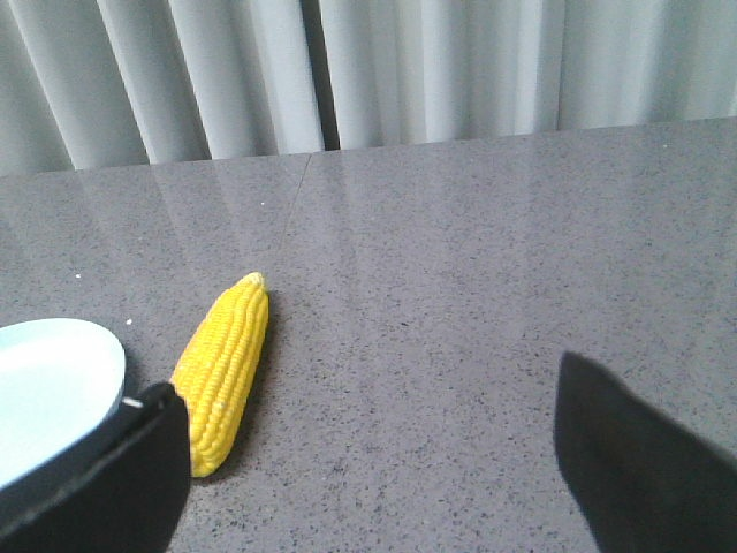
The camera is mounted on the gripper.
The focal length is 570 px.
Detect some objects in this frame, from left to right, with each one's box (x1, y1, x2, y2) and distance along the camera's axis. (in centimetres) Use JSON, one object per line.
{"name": "white plate", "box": [0, 319, 124, 487], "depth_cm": 42.3}
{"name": "yellow corn cob", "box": [170, 273, 268, 477], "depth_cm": 35.2}

